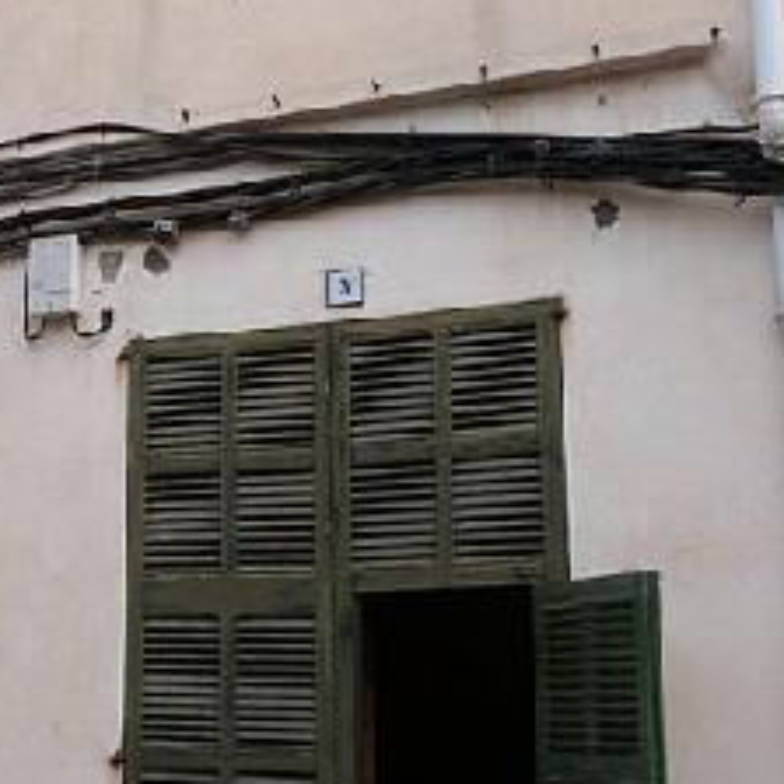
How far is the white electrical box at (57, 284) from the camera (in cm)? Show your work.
Edges: (53, 236), (53, 324)
Real size ≈ 34.8 cm
Size in pixels = 324 − 236 = 88 px
Focal length ≈ 1700 px
Depth = focal length × real size / size in pixels = 1700 × 34.8 / 88 = 672.3 cm
